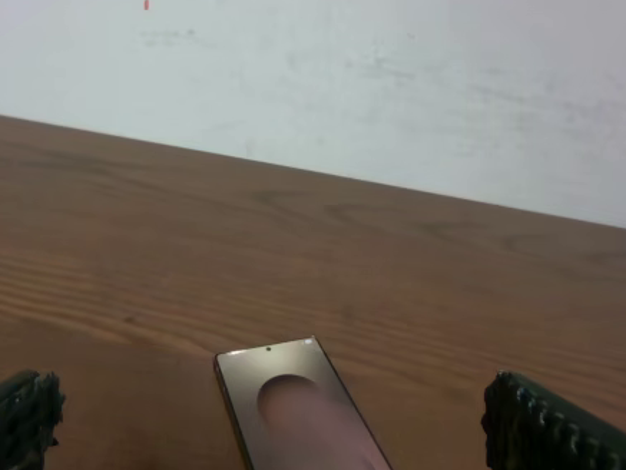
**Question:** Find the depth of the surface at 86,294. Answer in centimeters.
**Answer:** 33.6 centimeters.

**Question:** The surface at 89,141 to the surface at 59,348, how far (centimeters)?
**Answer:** 35.3 centimeters.

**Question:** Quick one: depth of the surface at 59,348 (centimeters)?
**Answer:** 28.9 centimeters.

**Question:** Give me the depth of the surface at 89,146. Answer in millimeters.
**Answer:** 546 millimeters.

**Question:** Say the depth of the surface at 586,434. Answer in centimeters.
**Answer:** 7.5 centimeters.

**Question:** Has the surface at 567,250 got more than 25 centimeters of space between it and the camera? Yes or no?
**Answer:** Yes.

